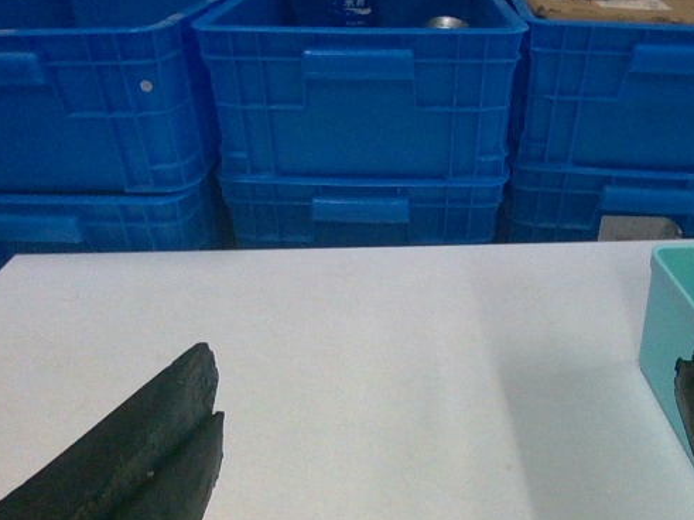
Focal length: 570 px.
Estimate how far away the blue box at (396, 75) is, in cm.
55.5
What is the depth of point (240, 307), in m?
0.508
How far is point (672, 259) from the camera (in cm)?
41.1
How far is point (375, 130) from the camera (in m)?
0.585
